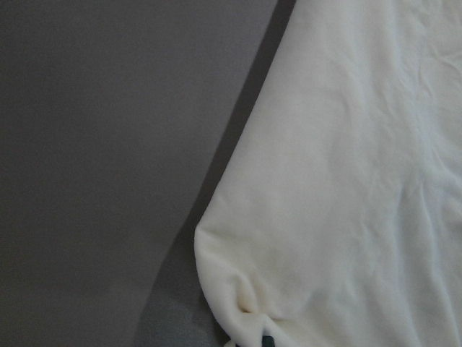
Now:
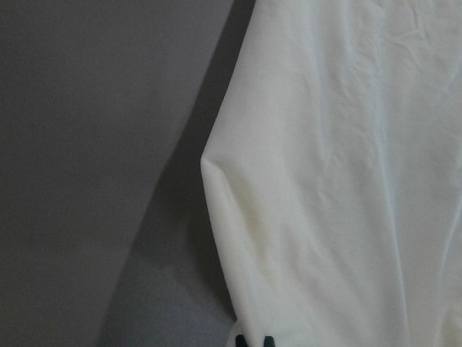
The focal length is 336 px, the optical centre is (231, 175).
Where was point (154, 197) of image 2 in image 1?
[175, 245]
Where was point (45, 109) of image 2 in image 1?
[61, 152]
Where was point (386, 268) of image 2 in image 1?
[423, 320]
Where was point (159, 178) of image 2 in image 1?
[181, 224]
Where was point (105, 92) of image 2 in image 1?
[125, 133]
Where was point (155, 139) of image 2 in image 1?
[178, 182]
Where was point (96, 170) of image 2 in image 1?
[113, 217]
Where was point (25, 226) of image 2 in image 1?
[35, 279]
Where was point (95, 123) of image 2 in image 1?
[114, 165]
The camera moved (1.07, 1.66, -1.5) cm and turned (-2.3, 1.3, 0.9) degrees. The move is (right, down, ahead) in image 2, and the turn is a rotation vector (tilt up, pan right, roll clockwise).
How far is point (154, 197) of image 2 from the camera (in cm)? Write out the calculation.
Match in image 1: (175, 245)
Lens distortion: small
With the camera's turn undone = (175, 245) rotated by (2.3, -1.3, -0.9) degrees = (169, 232)
Parallax in y = 232 − 197 = 35 px
Pixels from centre = 232 − 175 = 57 px
Depth = (focal length × move down − pixels from centre × move ahead) / parallax = (336 × 1.66 − 57 × (-1.5)) / 35 = (557.76 − (-85.5)) / 35 = 643.26 / 35 = 18.4 cm
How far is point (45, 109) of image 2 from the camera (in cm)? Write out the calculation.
Match in image 1: (61, 152)
Lens distortion: small
With the camera's turn undone = (61, 152) rotated by (2.3, -1.3, -0.9) degrees = (50, 141)
Parallax in y = 141 − 109 = 32 px
Pixels from centre = 141 − 175 = -34 px
Depth = (focal length × move down − pixels from centre × move ahead) / parallax = (336 × 1.66 − (-34) × (-1.5)) / 32 = (557.76 − 51) / 32 = 506.76 / 32 = 15.8 cm
